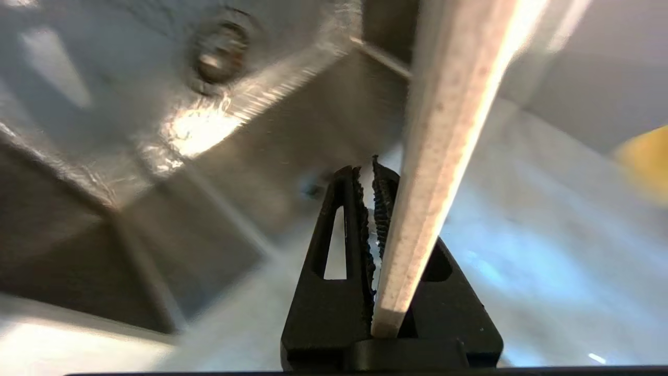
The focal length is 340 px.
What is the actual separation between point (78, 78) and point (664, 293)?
2.560 ft

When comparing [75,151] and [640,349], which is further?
[640,349]

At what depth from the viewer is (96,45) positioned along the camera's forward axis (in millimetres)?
333

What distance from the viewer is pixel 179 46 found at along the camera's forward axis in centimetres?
39.0

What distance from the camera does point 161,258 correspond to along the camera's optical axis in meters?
0.425

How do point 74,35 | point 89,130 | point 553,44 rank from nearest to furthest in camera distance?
point 74,35
point 89,130
point 553,44

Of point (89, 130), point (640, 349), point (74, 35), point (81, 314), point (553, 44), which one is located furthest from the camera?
point (553, 44)

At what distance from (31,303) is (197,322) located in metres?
0.198

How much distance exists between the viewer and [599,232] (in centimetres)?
51.3

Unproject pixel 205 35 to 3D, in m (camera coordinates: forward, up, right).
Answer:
(0.403, 0.183, -0.154)

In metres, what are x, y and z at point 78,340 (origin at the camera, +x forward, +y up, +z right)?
(0.244, -0.112, -0.187)

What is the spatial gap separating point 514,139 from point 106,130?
25.16 inches

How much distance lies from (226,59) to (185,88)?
6.7 centimetres

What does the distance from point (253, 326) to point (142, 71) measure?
35.0cm

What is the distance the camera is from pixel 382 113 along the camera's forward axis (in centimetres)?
52.4

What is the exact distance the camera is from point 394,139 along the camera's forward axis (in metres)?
0.502

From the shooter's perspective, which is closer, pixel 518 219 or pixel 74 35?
pixel 74 35

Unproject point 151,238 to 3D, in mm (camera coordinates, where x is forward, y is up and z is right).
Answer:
(437, -67, -238)

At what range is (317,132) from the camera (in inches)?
20.07

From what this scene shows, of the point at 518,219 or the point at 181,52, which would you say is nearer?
the point at 181,52

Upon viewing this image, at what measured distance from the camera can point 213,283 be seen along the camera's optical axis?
0.411 metres

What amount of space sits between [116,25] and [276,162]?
240mm

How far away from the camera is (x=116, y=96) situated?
37.6cm
